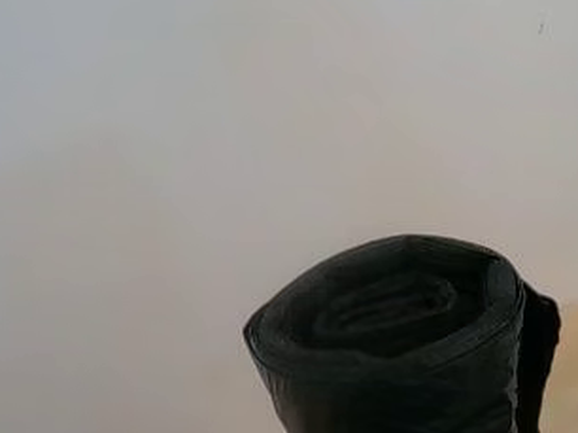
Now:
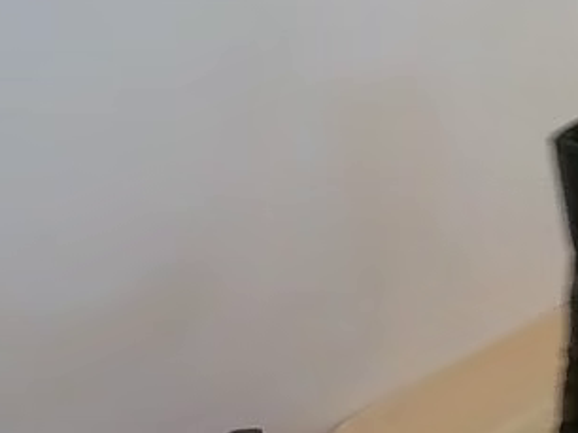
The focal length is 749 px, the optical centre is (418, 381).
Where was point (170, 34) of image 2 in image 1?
[8, 102]
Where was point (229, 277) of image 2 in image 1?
[113, 361]
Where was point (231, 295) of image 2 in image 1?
[117, 381]
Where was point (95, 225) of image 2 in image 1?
out of view
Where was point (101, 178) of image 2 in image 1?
out of view
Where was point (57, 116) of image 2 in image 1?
out of view
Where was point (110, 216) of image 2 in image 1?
out of view
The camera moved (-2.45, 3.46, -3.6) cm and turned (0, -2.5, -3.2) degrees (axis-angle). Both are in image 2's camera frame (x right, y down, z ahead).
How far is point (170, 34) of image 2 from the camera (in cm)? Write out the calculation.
Match in image 1: (8, 102)
Lens distortion: too large to triangulate
Depth ≈ 29.2 cm
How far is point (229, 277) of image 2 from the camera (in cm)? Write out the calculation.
Match in image 1: (113, 361)
Lens distortion: small
Corrected for the turn = (113, 361) rotated by (0, 2.5, 3.2) degrees = (152, 346)
Parallax in x = 152 − 229 = -77 px
Pixels from centre = 152 − 418 = -266 px
Depth = (focal length × move right − pixels from centre × move ahead) / parallax = (749 × (-2.45) − (-266) × (-3.6)) / (-77) = (-1835.05 − 957.6) / (-77) = -2792.65 / (-77) = 36.3 cm
